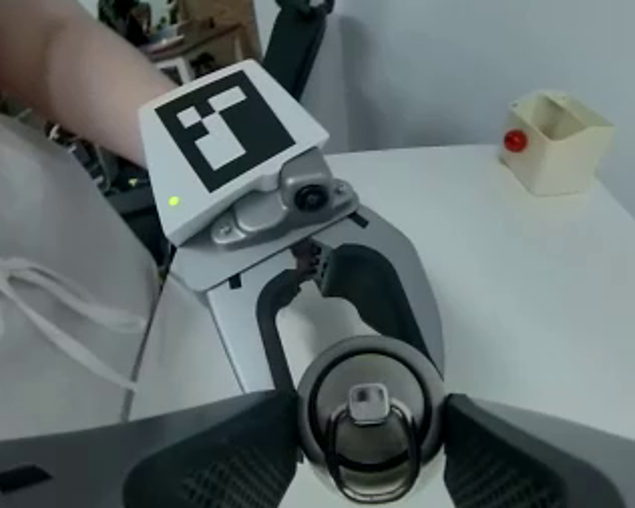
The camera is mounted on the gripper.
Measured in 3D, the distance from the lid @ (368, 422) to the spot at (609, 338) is 29 cm.
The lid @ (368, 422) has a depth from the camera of 9 cm.
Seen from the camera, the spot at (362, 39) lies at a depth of 90 cm.
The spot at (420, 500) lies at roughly 17 cm from the camera.
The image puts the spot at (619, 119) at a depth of 35 cm.
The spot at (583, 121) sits 28 cm from the camera.
